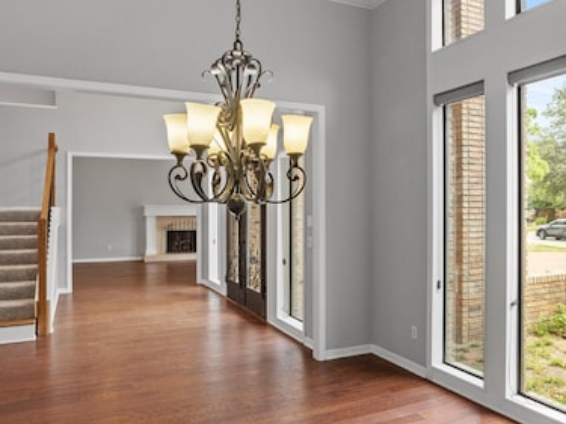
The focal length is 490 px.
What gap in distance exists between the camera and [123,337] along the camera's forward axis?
5.54m

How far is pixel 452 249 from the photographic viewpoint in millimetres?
3970

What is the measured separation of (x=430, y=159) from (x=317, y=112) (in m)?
1.14

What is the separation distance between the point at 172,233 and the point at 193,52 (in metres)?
9.91

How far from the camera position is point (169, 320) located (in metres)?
6.34

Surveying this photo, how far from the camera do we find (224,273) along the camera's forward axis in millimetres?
8136

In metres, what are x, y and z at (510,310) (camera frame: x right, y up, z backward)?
(1.58, -0.68, -3.32)

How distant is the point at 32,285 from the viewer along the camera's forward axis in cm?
604

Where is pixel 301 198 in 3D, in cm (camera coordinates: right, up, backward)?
(21, 15, -555)

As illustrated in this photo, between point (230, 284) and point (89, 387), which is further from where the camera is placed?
point (230, 284)

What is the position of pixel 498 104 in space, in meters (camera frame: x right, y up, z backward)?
(1.50, 0.74, -3.33)

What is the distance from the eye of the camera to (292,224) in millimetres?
5926

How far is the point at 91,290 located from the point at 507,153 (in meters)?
7.42

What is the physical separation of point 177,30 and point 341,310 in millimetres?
2871

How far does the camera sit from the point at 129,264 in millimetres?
12309

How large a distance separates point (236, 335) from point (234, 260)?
2181 mm

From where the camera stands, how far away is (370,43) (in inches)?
187

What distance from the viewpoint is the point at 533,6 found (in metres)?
3.07

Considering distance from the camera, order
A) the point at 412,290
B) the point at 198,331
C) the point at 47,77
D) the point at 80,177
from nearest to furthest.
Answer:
the point at 47,77 < the point at 412,290 < the point at 198,331 < the point at 80,177

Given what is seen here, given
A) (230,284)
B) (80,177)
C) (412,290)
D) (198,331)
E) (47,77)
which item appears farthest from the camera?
(80,177)

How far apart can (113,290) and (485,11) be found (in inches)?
288

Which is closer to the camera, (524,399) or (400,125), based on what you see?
(524,399)

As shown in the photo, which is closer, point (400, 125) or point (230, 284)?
point (400, 125)
